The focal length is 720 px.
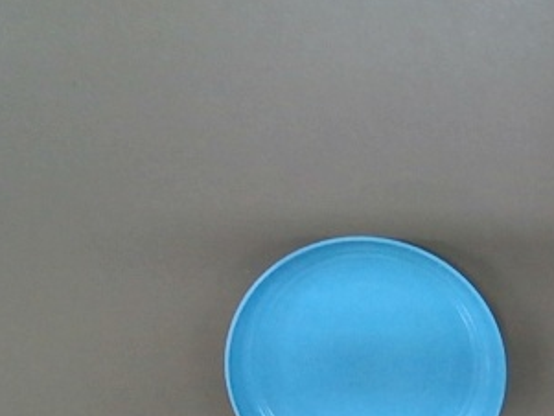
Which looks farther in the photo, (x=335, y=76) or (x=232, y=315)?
(x=232, y=315)

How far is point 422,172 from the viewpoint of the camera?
482 mm

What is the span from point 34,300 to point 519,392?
0.365m

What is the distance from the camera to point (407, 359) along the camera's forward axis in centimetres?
50.0

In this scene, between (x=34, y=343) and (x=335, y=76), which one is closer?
(x=335, y=76)

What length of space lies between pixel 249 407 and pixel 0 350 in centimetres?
19.8

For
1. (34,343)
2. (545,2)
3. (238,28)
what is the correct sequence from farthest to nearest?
(34,343) > (238,28) > (545,2)

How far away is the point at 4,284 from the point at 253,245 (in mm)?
191

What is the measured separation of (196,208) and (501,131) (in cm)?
21.9

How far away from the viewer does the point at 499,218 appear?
1.559ft

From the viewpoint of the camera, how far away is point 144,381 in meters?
0.552

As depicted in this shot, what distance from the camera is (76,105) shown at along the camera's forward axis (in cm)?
52.8

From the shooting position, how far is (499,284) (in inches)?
18.97

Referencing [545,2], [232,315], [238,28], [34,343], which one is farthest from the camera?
[34,343]

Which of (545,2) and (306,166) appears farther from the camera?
(306,166)

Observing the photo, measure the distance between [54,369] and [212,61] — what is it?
0.858 feet

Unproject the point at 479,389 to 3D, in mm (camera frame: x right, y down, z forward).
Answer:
(143, 129, 484)

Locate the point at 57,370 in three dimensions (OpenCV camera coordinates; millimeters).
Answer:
(-163, 124, 566)

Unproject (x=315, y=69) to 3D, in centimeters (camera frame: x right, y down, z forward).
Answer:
(2.7, -9.2, 48.8)

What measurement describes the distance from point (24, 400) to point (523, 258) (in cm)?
39.3

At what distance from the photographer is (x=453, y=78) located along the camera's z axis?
469 mm

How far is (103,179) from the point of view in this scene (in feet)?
1.748

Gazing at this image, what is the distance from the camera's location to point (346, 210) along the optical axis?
1.635 feet
